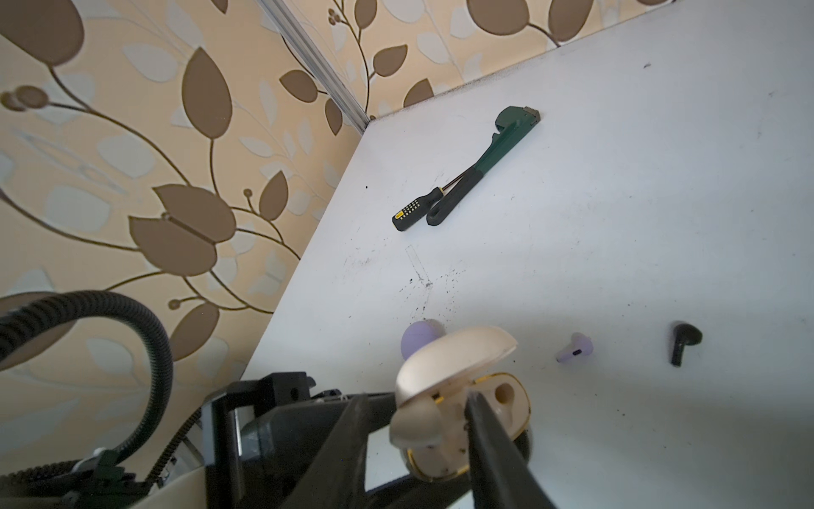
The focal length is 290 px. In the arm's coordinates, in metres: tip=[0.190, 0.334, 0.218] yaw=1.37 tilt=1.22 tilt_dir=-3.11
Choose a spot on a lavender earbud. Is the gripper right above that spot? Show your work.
Lavender earbud: pixel (575, 348)
Going straight down, the gripper lands at: (427, 414)
Gap right in the image ≈ 0.046 m
Gap up in the image ≈ 0.074 m
Image right, in the arm's axes = (cos(yaw), sin(yaw)) = (cos(1.37), sin(1.37)) = (0.199, 0.980)
Image up, in the arm's axes = (-sin(yaw), cos(yaw)) = (-0.980, 0.199)
Move = gap right · image right + gap up · image up = 0.046 · (0.199, 0.980) + 0.074 · (-0.980, 0.199) = (-0.063, 0.060) m
Target = tip + move = (0.190, 0.334) + (-0.063, 0.060) = (0.127, 0.394) m
Length of the move = √((-0.063)² + 0.060²) = 0.087 m
Lined up (within 0.02 m)? 0.087 ≥ 0.02, so no
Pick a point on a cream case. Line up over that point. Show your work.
Cream case: pixel (458, 356)
Going straight down, the gripper lands at: (427, 414)
Gap right in the image ≈ 0.014 m
Gap up in the image ≈ 0.015 m
Image right, in the arm's axes = (cos(yaw), sin(yaw)) = (cos(1.37), sin(1.37)) = (0.199, 0.980)
Image up, in the arm's axes = (-sin(yaw), cos(yaw)) = (-0.980, 0.199)
Move = gap right · image right + gap up · image up = 0.014 · (0.199, 0.980) + 0.015 · (-0.980, 0.199) = (-0.012, 0.017) m
Target = tip + move = (0.190, 0.334) + (-0.012, 0.017) = (0.178, 0.351) m
Length of the move = √((-0.012)² + 0.017²) = 0.021 m
Lined up before the move (within 0.02 m)? 0.021 ≥ 0.02, so no
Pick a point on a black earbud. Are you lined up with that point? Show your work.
Black earbud: pixel (685, 339)
Going straight down, the gripper lands at: (427, 414)
Gap right in the image ≈ 0.122 m
Gap up in the image ≈ 0.066 m
Image right, in the arm's axes = (cos(yaw), sin(yaw)) = (cos(1.37), sin(1.37)) = (0.199, 0.980)
Image up, in the arm's axes = (-sin(yaw), cos(yaw)) = (-0.980, 0.199)
Move = gap right · image right + gap up · image up = 0.122 · (0.199, 0.980) + 0.066 · (-0.980, 0.199) = (-0.040, 0.133) m
Target = tip + move = (0.190, 0.334) + (-0.040, 0.133) = (0.150, 0.467) m
Length of the move = √((-0.040)² + 0.133²) = 0.139 m
Lined up (within 0.02 m)? 0.139 ≥ 0.02, so no
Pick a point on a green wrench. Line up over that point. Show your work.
Green wrench: pixel (484, 162)
Going straight down, the gripper lands at: (427, 414)
Gap right in the image ≈ 0.010 m
Gap up in the image ≈ 0.345 m
Image right, in the arm's axes = (cos(yaw), sin(yaw)) = (cos(1.37), sin(1.37)) = (0.199, 0.980)
Image up, in the arm's axes = (-sin(yaw), cos(yaw)) = (-0.980, 0.199)
Move = gap right · image right + gap up · image up = 0.010 · (0.199, 0.980) + 0.345 · (-0.980, 0.199) = (-0.336, 0.078) m
Target = tip + move = (0.190, 0.334) + (-0.336, 0.078) = (-0.146, 0.412) m
Length of the move = √((-0.336)² + 0.078²) = 0.345 m
Lined up before the move (within 0.02 m)? 0.345 ≥ 0.02, so no
